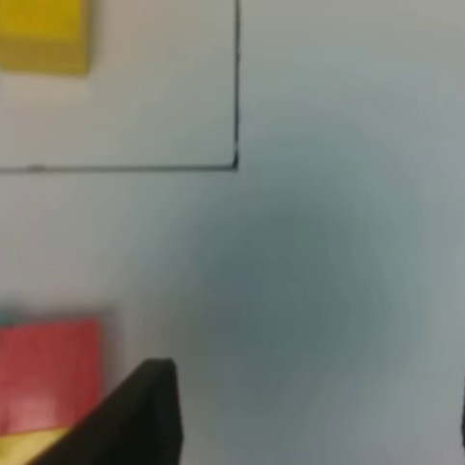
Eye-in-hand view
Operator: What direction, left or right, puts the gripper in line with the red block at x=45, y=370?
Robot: Going by the photo, left.
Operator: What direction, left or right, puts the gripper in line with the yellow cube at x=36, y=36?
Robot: Going by the photo, left.
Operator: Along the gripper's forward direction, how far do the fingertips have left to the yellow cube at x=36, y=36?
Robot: I'd say 14.3 cm.
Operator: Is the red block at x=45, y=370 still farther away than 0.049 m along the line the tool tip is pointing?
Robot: Yep
